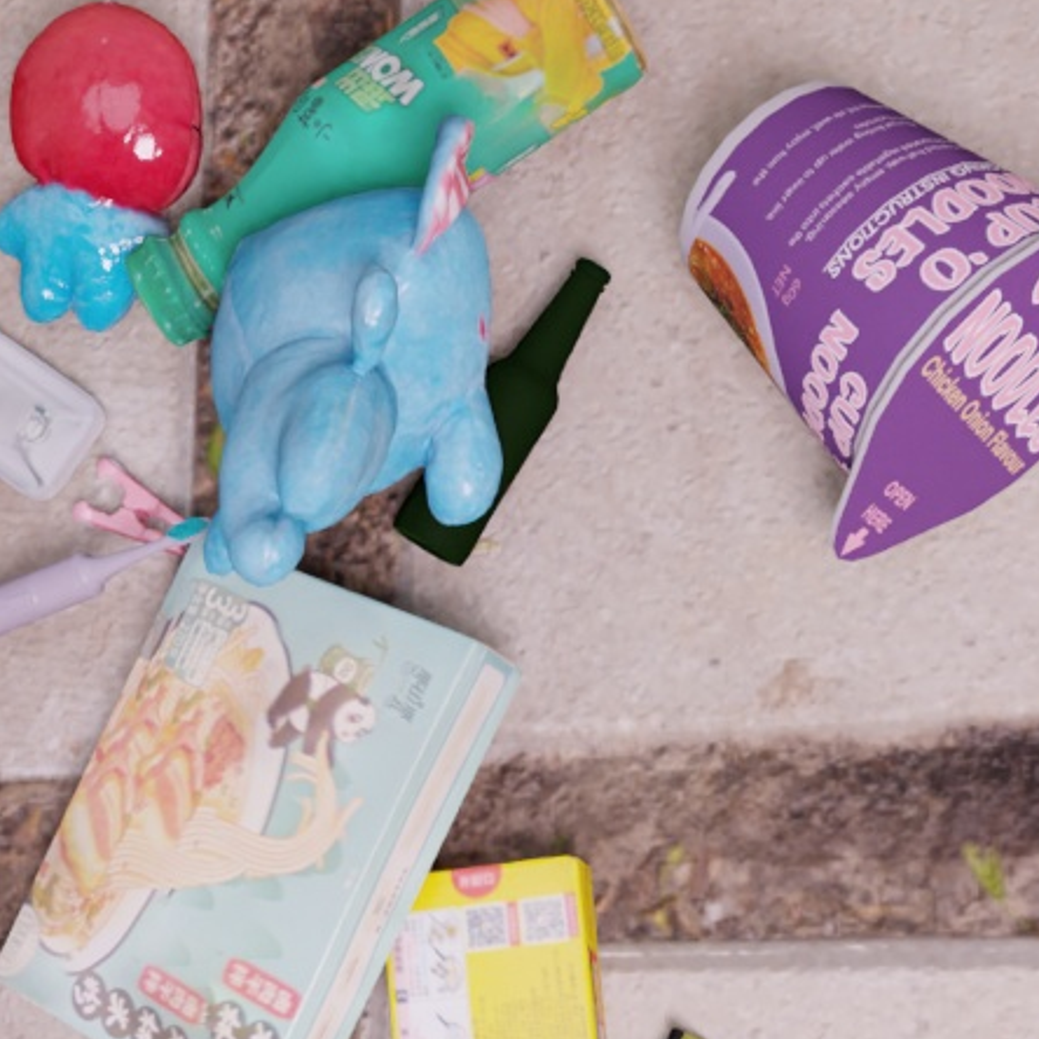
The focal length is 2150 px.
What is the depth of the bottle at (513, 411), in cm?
81.1
